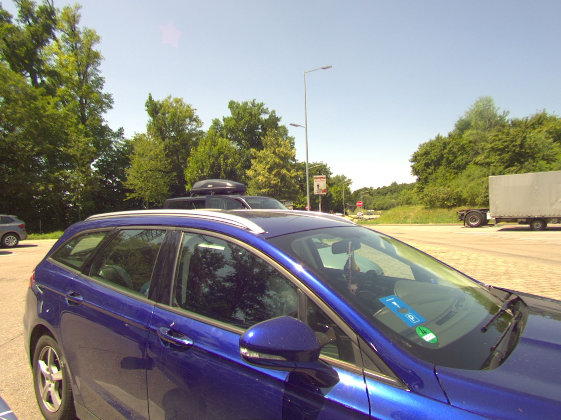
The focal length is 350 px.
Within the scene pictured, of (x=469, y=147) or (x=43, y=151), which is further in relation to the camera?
(x=469, y=147)

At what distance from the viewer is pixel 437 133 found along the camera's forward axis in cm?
4981

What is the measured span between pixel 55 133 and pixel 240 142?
4610 cm

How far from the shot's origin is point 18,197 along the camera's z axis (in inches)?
1019

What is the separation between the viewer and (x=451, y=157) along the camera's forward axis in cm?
4621

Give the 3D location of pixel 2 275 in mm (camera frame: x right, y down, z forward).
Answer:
(-6932, 1597, 8246)

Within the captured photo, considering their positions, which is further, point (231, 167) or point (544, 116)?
point (544, 116)

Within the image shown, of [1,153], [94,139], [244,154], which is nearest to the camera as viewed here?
[1,153]

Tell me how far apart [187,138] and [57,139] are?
22.2 m

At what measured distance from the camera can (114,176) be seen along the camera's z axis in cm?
3606

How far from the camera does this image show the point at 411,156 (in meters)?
51.3

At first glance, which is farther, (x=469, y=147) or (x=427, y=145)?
(x=427, y=145)

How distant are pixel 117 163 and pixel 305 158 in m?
22.3

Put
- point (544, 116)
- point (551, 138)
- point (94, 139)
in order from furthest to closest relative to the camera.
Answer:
point (544, 116) > point (551, 138) > point (94, 139)

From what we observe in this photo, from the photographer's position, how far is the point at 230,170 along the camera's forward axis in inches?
1366

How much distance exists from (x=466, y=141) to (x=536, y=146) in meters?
11.7

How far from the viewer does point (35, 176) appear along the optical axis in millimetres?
23696

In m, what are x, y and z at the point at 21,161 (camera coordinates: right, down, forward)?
(-20.37, -3.70, 26.05)

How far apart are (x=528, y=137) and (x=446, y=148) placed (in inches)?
507

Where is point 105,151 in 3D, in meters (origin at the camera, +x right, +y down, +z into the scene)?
(-20.06, -6.56, 38.60)

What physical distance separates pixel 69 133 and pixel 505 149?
42607mm

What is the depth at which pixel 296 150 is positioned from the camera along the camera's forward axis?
80.0 ft

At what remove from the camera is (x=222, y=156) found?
3487cm
